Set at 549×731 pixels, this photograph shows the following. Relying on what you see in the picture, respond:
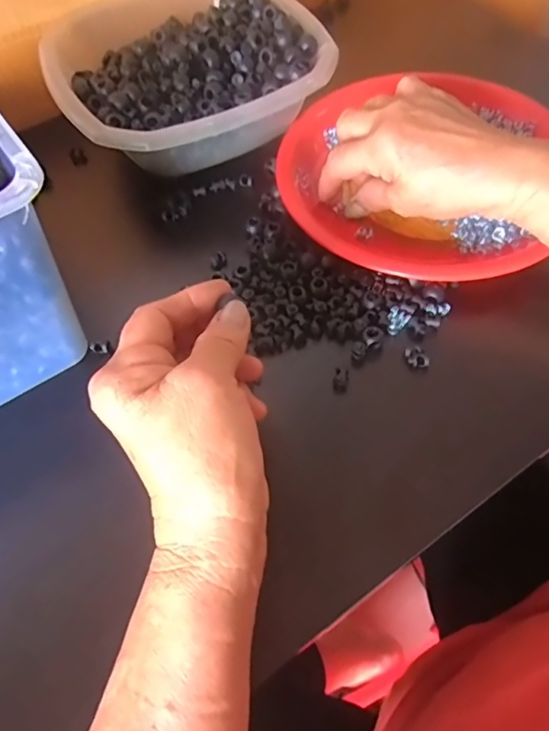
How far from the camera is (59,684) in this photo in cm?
42.5

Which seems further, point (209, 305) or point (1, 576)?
point (1, 576)

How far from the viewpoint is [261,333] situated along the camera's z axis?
1.155ft

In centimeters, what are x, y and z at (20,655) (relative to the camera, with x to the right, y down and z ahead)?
(-20.6, 23.7, 42.4)

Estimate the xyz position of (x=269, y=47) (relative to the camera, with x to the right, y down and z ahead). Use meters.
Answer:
(-0.004, -0.247, 0.413)

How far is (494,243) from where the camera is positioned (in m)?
0.377

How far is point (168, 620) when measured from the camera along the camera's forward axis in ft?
0.655

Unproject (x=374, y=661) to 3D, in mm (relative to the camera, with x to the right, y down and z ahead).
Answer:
(143, 426, 737)

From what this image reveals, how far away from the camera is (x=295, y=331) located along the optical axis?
13.82 inches

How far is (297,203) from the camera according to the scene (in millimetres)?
389

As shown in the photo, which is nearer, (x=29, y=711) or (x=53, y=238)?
(x=29, y=711)

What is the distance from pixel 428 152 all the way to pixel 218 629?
0.939 feet

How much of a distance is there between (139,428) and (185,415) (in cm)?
2.1

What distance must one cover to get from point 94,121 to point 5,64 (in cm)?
15.4

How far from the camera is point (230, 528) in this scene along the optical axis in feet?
0.685

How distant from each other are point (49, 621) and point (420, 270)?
426 mm

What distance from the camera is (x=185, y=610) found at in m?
0.200

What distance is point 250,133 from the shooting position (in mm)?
425

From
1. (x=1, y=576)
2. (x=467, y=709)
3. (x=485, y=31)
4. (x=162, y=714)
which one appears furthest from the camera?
(x=485, y=31)

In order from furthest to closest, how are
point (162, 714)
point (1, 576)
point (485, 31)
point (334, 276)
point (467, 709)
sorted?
1. point (485, 31)
2. point (1, 576)
3. point (334, 276)
4. point (467, 709)
5. point (162, 714)

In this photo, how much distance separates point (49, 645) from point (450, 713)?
0.333 metres

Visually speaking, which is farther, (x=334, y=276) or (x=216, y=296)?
(x=334, y=276)

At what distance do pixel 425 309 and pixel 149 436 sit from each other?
0.713ft
